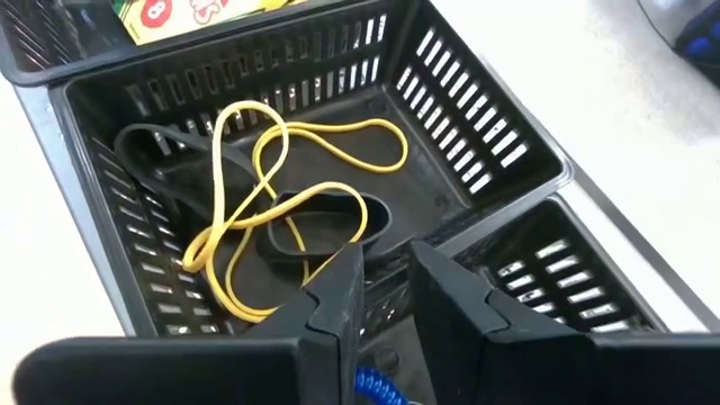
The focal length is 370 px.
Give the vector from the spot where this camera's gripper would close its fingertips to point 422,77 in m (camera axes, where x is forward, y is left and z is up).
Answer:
(0.080, -0.023, 0.083)

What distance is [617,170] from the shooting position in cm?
148.6

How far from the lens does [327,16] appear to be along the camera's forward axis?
0.159 metres

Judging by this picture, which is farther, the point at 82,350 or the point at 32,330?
the point at 32,330

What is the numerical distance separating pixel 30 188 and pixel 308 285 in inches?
12.08

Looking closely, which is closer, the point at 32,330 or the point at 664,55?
the point at 32,330

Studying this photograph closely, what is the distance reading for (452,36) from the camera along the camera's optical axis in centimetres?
16.7

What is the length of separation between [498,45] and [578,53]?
427mm

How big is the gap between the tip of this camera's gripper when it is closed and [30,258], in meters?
0.280

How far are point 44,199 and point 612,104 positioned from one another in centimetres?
198.2

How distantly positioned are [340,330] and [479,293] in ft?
0.098

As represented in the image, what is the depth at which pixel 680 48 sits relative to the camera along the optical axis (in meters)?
1.872

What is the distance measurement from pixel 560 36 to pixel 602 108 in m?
0.414

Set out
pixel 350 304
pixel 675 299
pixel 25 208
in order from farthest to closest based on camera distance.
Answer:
pixel 675 299 → pixel 25 208 → pixel 350 304

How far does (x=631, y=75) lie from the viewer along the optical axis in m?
1.725

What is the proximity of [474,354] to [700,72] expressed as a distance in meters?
2.563

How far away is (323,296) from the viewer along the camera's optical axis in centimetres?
7.2

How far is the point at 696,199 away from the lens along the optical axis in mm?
1508

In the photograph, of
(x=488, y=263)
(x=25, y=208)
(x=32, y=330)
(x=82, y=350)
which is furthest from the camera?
(x=25, y=208)

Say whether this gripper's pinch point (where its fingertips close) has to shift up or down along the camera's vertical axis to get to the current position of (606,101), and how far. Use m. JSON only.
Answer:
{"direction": "up", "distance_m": 0.469}

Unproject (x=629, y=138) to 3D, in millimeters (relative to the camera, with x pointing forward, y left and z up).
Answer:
(1567, -1170, 274)

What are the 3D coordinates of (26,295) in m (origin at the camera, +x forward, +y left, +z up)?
(0.243, 0.222, -0.062)

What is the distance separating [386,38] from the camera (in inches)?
7.27

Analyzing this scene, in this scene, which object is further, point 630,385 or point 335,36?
point 335,36

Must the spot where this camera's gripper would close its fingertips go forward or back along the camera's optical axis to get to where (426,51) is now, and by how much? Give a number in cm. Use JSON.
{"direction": "forward", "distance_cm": 7.2}

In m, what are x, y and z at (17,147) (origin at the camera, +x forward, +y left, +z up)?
(0.283, 0.264, 0.042)

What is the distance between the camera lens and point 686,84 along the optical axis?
5.842 feet
